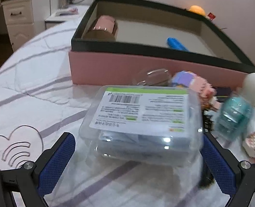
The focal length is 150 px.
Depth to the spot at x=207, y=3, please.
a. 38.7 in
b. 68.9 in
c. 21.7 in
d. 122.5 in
a

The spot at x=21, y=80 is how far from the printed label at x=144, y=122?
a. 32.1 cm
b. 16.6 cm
b

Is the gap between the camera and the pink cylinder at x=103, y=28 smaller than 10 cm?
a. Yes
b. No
b

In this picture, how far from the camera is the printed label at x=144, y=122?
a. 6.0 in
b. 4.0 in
b

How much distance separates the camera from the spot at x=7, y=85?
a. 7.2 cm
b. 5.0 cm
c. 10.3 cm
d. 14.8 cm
d

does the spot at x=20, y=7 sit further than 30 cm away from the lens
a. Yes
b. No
a

